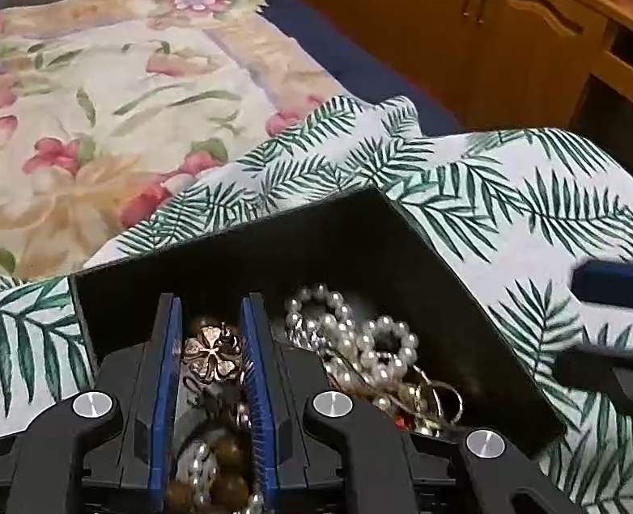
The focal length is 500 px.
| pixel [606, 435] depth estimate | 208 millimetres. |
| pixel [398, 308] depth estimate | 213 millimetres. |
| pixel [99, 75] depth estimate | 827 millimetres. |
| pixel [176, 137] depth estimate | 728 millimetres. |
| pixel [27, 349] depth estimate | 187 millimetres. |
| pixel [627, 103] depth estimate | 1239 millimetres. |
